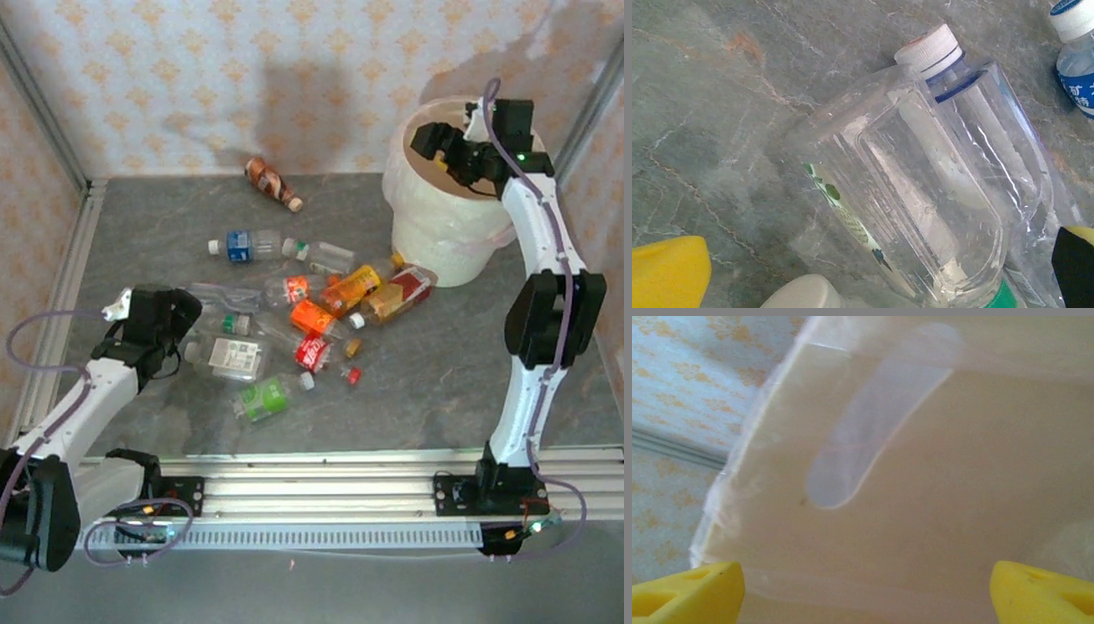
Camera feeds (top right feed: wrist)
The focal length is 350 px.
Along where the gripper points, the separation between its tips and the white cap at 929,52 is 10 cm.
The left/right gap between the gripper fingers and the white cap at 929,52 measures 2 cm right.
